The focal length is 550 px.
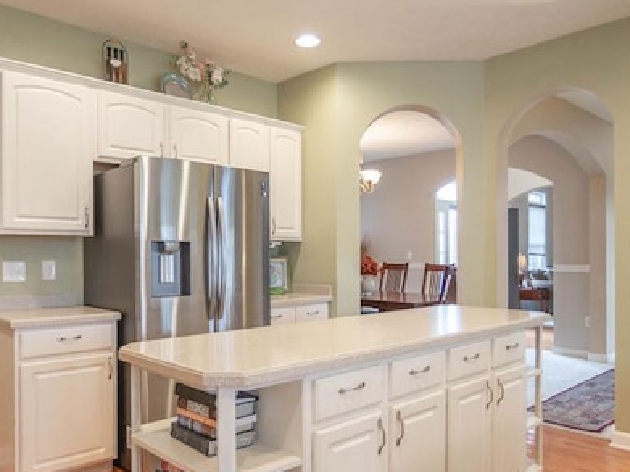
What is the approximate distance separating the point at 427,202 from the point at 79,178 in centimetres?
595

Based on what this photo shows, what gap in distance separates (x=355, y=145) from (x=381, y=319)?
6.44 ft

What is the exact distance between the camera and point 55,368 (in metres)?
2.74

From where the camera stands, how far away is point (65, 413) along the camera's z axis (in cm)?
276

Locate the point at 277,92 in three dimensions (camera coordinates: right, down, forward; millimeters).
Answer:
(-320, -1211, 4707)

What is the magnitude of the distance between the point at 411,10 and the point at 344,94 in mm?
949

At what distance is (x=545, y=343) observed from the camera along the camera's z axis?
7419 mm

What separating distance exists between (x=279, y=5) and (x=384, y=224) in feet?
19.0

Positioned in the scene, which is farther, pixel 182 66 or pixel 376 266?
pixel 376 266

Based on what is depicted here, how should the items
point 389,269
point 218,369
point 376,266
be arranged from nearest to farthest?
point 218,369
point 376,266
point 389,269

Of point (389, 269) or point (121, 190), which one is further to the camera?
point (389, 269)

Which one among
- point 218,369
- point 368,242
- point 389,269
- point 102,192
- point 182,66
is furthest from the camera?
point 368,242

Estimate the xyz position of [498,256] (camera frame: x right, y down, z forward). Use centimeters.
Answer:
(138, 16, 423)

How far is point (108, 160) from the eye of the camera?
327 cm

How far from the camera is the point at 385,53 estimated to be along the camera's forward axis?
4.11 metres

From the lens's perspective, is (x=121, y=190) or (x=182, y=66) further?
(x=182, y=66)

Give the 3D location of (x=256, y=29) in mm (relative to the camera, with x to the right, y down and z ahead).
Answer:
(-382, -1338, 3622)

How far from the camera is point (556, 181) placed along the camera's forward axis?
6.66 meters

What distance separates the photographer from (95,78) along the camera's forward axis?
11.4 feet

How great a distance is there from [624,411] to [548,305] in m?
7.23

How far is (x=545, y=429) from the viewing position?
12.8 feet

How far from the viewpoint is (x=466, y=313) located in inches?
117

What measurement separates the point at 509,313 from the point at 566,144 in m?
3.67
